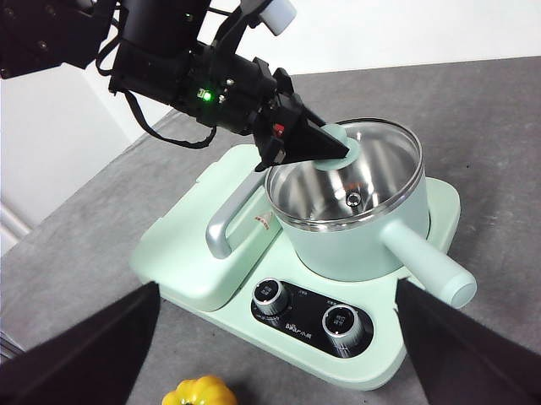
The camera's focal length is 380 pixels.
**Question:** After rotating the image 180 degrees, would the yellow pumpkin at (207, 390) be shown higher than the lid at (318, 197)?
**Answer:** Yes

**Question:** Exchanging the lid at (318, 197) with the yellow pumpkin at (207, 390), does the lid at (318, 197) travel toward the image's left or right side?
**Answer:** Left

**Question:** Between the lid at (318, 197) and the yellow pumpkin at (207, 390), which would max() with key set to pixel x return, the lid at (318, 197) or the yellow pumpkin at (207, 390)?
**Answer:** The lid

